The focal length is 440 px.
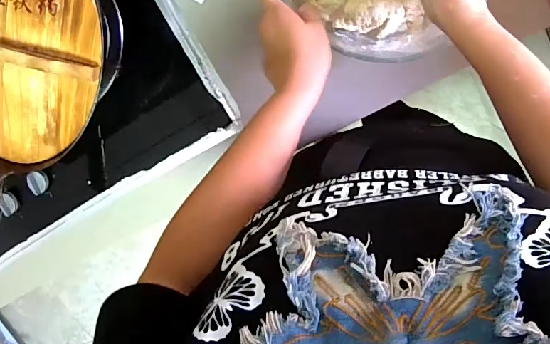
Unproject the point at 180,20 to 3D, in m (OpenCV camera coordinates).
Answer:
(-0.137, -0.217, 0.592)

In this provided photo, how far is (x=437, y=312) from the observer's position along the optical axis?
186 millimetres

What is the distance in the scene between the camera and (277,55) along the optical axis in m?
0.44

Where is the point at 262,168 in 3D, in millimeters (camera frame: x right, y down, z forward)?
(-11, -3, 384)

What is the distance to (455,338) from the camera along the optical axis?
0.17 meters

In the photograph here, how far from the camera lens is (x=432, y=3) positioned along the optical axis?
1.174ft

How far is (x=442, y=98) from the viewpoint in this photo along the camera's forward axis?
4.590 ft

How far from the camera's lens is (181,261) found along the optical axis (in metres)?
0.35

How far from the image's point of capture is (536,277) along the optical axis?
0.17m

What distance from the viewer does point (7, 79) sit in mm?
485

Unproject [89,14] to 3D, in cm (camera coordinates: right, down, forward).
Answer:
(-21.1, -17.6, 43.8)

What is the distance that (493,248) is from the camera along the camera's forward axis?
0.20 meters
